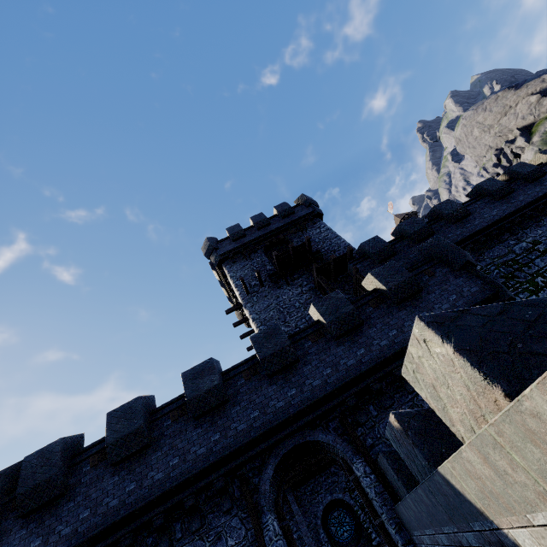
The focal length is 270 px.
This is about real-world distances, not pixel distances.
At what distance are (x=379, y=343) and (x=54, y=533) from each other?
40.3 feet

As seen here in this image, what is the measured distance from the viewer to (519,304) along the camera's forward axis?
2615mm

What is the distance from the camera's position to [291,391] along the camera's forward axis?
9906mm

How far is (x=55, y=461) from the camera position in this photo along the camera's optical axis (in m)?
9.44

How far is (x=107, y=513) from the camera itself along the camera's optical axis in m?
8.53

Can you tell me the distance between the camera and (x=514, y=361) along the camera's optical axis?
7.51 feet

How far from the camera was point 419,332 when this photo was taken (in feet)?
9.29

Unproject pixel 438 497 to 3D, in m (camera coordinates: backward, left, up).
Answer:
(-3.70, -2.24, -3.02)

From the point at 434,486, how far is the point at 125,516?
934cm

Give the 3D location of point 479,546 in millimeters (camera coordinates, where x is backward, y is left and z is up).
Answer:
(-3225, -2434, -3220)

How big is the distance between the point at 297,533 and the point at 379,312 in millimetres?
20663

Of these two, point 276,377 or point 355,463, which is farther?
point 276,377

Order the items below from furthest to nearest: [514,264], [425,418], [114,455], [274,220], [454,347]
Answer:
[274,220]
[514,264]
[114,455]
[425,418]
[454,347]

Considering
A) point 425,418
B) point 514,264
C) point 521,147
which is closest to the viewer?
point 425,418

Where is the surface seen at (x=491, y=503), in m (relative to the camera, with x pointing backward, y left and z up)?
(-2.51, -2.00, -2.11)

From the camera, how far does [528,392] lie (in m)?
1.57

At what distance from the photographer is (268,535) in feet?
24.9

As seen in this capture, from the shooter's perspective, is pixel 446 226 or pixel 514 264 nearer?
pixel 514 264

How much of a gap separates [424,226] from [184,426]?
1720 centimetres

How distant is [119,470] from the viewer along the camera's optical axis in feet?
30.5

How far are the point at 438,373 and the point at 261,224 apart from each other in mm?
23020

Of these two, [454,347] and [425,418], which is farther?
[425,418]

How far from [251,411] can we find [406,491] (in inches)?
201
